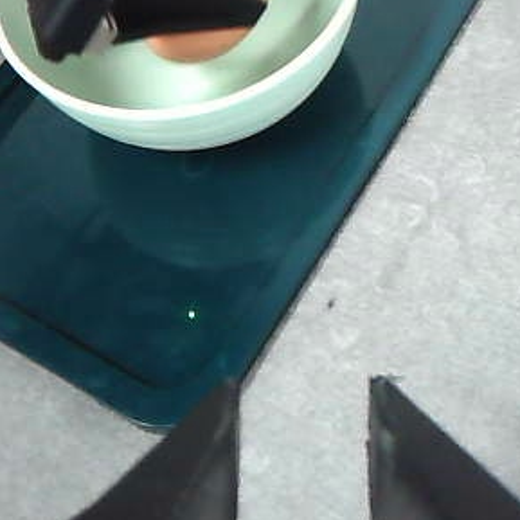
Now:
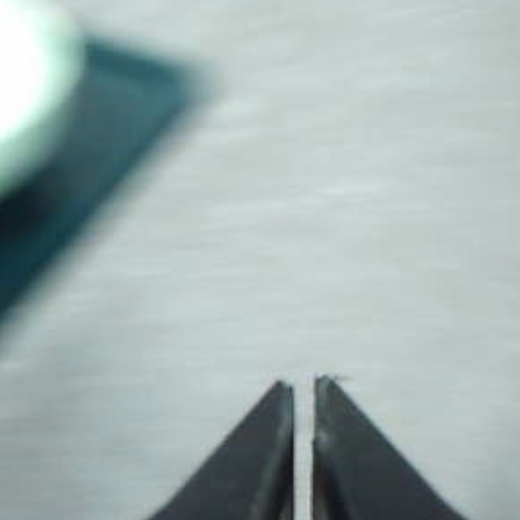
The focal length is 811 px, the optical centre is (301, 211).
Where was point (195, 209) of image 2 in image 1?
[503, 98]
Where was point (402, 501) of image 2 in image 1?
on the gripper
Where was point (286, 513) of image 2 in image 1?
on the gripper
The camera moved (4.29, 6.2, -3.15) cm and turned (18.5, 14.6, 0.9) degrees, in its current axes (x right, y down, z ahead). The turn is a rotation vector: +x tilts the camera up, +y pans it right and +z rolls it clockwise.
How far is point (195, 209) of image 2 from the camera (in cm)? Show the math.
Same point in image 1: (503, 98)
Lens distortion: small
Without the rotation = (503, 98) rotated by (-18.5, -14.6, -0.9) degrees = (292, 362)
Disparity in y = 362 − 209 = 153 px
Pixels from centre = 362 − 211 = 151 px
Depth = (focal length × move down − pixels from centre × move ahead) ÷ disparity = (811 × 6.2 − 151 × (-3.15)) ÷ 153 = (5028.2 − (-475.65)) ÷ 153 = 5503.85 ÷ 153 = 36.0 cm
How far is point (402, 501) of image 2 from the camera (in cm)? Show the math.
Same point in image 1: it moves with the camera, so can't triangulate
Depth ≈ 8.7 cm
